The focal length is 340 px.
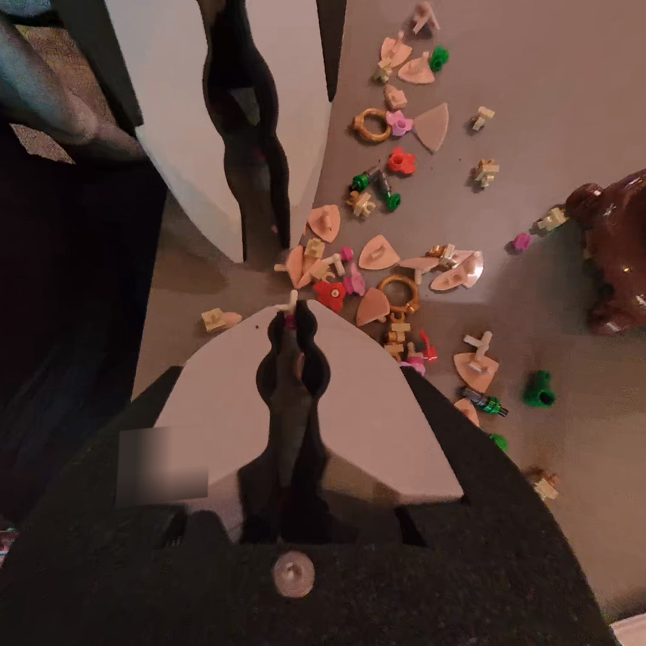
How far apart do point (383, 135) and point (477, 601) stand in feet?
0.620

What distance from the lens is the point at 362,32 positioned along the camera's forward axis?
20.2 cm

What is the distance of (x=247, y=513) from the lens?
0.071 meters

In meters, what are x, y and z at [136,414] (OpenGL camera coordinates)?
(-0.043, -0.021, -0.075)

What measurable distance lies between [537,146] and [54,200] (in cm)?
31.6

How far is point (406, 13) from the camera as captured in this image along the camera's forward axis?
0.209 m

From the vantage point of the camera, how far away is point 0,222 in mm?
203

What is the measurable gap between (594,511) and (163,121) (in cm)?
21.9

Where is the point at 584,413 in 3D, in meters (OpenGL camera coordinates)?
(0.113, -0.040, -0.160)

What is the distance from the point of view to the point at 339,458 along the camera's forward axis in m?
0.069

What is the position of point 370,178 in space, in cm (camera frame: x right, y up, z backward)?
(2.2, 7.0, -17.4)

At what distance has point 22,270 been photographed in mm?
209

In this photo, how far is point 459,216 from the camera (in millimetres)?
179

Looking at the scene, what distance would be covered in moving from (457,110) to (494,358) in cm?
13.4

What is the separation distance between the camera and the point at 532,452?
0.152 meters

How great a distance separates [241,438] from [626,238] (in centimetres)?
17.4

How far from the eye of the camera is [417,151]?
0.610 ft
